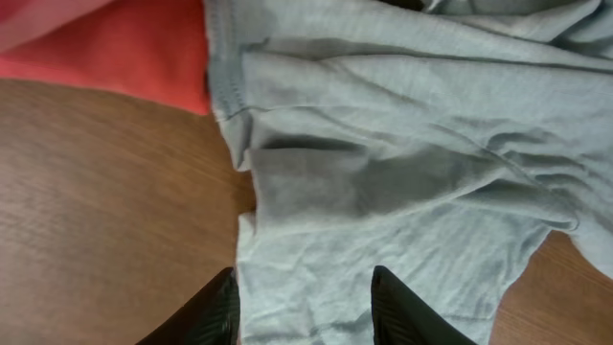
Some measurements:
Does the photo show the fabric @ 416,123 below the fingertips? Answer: No.
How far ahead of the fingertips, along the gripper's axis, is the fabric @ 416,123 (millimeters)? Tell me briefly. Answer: About 89 mm along the axis.
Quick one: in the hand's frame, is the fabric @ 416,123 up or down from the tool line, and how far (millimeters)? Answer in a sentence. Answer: Shift 24 mm up to line up.
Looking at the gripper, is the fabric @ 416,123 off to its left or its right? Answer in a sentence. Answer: I'd say right.
